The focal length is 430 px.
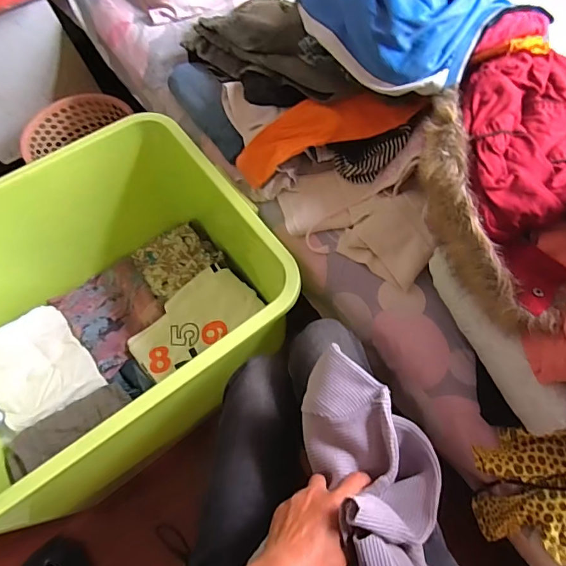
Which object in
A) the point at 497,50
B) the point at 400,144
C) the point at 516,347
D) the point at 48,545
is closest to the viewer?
the point at 516,347

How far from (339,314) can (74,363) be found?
1.927 ft

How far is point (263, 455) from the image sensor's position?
561 millimetres

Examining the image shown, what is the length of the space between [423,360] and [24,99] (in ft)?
3.64

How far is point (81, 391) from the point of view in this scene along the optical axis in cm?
90.7

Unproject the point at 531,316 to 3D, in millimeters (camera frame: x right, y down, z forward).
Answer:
(284, 39, 456)

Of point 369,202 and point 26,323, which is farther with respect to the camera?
point 26,323

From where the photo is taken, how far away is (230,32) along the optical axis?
77.2cm

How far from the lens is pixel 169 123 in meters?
0.81

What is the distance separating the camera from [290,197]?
742 mm

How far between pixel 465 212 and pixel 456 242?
4.0 centimetres

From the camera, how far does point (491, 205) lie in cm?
49.5

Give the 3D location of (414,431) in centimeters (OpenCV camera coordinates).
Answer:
(14.6, 16.3, 45.9)

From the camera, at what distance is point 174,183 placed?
983 mm

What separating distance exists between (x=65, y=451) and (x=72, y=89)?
0.93 metres

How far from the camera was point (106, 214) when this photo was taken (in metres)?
0.99

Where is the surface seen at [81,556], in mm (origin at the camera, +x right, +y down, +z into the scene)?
(-363, 504, 867)

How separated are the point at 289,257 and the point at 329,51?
0.31 metres

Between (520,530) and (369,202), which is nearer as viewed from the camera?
(520,530)

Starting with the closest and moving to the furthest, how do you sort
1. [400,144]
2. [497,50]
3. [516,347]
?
[516,347], [497,50], [400,144]

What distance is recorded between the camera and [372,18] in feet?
1.78

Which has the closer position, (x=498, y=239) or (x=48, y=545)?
(x=498, y=239)

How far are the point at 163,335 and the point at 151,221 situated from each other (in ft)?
0.90
